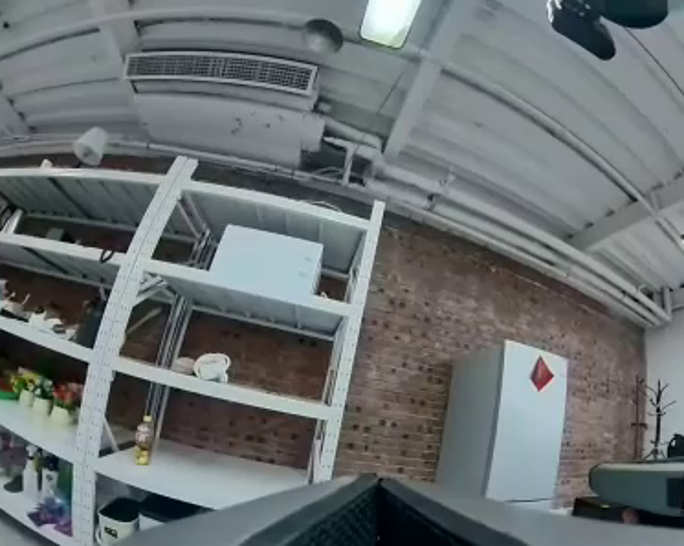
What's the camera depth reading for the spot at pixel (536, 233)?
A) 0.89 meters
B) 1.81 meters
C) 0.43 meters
B
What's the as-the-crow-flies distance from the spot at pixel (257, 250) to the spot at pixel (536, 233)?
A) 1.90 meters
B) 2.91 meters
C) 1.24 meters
A
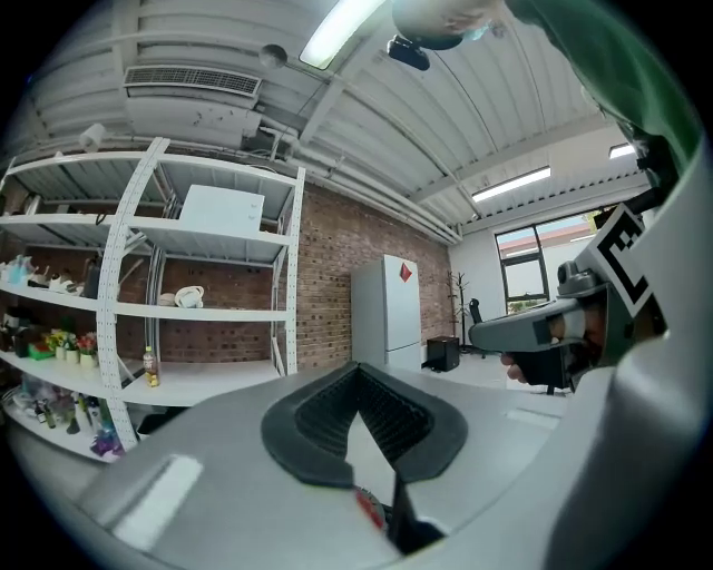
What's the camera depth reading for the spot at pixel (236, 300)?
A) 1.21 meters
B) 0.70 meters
A
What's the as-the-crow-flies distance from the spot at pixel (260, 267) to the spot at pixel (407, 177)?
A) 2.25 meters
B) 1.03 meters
A
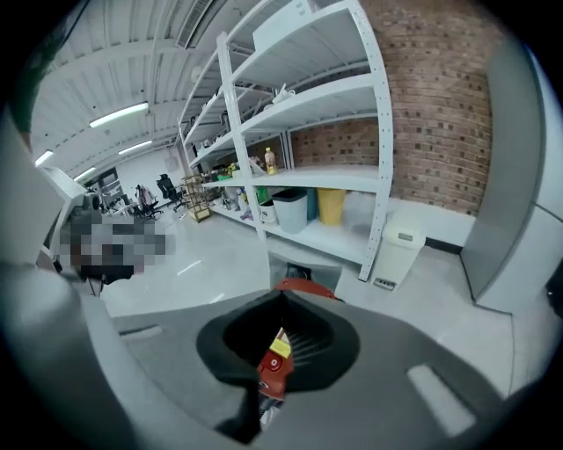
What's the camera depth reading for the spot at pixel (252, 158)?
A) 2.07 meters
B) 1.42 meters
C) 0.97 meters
B
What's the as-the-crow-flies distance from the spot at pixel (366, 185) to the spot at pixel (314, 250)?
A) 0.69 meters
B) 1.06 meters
A
